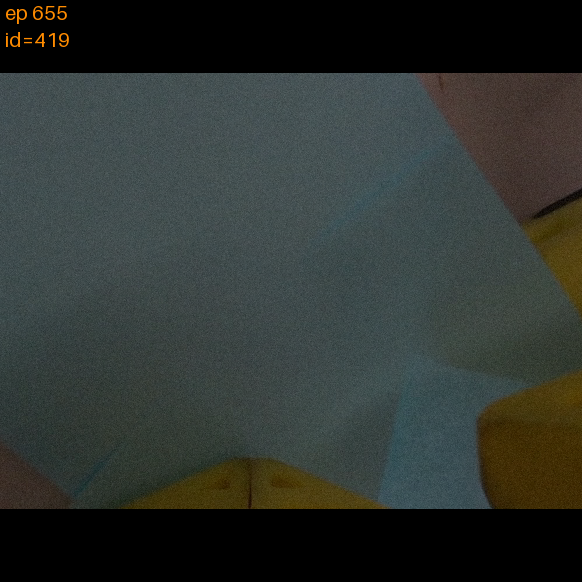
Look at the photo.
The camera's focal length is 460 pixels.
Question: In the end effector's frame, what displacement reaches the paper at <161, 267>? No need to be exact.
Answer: Left: 15 mm, up: 45 mm, forward: 4 mm.

